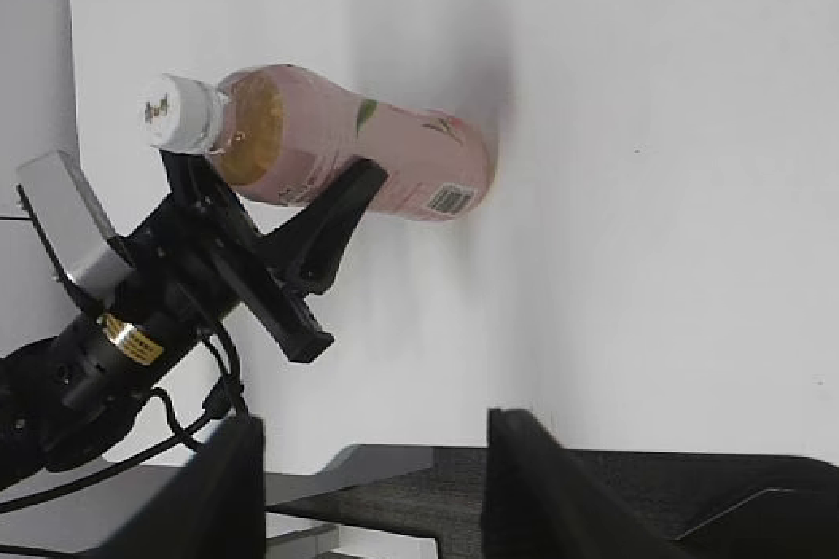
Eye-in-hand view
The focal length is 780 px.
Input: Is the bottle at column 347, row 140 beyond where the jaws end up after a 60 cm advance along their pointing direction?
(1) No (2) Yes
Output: (1) No
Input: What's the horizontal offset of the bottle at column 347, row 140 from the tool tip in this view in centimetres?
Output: left: 0.8 cm
